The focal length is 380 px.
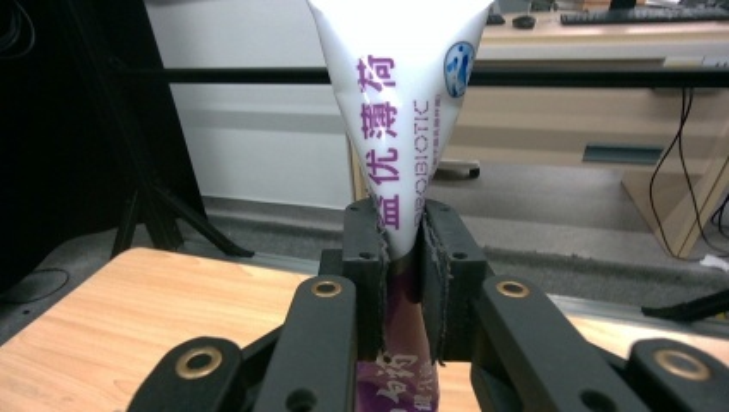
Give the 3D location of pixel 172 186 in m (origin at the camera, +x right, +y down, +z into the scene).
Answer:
(-0.688, -0.070, 1.342)

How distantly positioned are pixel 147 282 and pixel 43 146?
1.102 metres

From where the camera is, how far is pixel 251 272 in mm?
482

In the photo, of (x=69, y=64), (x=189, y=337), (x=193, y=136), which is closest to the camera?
(x=189, y=337)

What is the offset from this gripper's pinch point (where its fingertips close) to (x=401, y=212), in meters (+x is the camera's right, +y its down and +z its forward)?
(0.000, -0.005, -0.026)

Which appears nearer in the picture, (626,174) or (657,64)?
(657,64)

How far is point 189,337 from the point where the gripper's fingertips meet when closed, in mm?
371

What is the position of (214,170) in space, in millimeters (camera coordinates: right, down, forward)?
(-626, -146, 1560)

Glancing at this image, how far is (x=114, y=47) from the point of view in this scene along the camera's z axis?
110.2cm

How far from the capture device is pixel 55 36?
108.7 centimetres

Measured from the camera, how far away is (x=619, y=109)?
3.628ft

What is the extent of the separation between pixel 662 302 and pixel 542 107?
2.292ft

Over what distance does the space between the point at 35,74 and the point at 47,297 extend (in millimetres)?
724

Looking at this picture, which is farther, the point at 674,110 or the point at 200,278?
the point at 674,110

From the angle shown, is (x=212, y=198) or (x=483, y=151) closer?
(x=483, y=151)

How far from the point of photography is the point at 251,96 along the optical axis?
1.330m

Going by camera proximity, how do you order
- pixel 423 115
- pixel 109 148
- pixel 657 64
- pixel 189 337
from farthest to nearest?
pixel 109 148
pixel 657 64
pixel 189 337
pixel 423 115

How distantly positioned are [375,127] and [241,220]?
162.3 centimetres

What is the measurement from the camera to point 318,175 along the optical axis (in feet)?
4.776

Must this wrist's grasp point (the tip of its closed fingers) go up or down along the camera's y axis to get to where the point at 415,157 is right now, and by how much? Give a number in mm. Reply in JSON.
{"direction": "up", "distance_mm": 17}

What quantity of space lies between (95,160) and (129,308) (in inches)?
47.13

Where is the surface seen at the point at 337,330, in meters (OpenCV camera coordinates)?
(-0.004, 0.020, 0.059)

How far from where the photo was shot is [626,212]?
1.528 m

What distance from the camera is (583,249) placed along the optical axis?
4.424 feet

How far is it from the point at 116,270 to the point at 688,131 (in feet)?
4.678

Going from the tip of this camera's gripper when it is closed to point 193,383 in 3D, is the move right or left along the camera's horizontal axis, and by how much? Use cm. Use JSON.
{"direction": "left", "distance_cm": 3.2}

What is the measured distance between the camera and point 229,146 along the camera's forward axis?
4.830 ft
